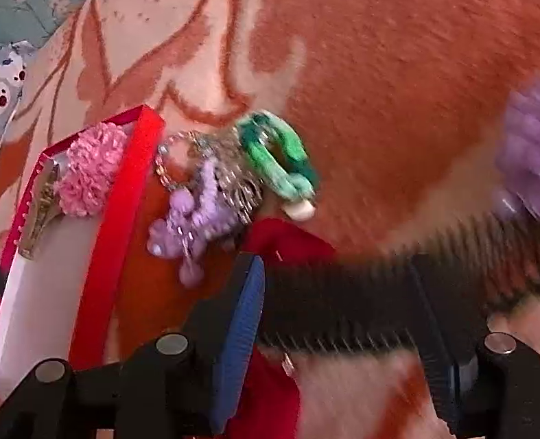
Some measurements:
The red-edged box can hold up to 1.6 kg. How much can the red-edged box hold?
Up to 1.6 kg
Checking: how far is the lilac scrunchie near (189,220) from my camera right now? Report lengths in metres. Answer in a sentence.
The camera is separated from the lilac scrunchie near (189,220) by 0.280 metres.
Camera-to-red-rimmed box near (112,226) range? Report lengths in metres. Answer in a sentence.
The red-rimmed box near (112,226) appears at a camera distance of 0.308 metres.
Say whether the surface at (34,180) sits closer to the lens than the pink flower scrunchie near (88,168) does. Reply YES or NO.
NO.
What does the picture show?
A dark gripper is over a patterned cloth with a small pile of hair accessories and a red-edged box holding a pink frilly item.
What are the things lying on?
A patterned orange-brown cloth
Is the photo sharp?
Not entirely; parts of it are blurry, especially on the right.
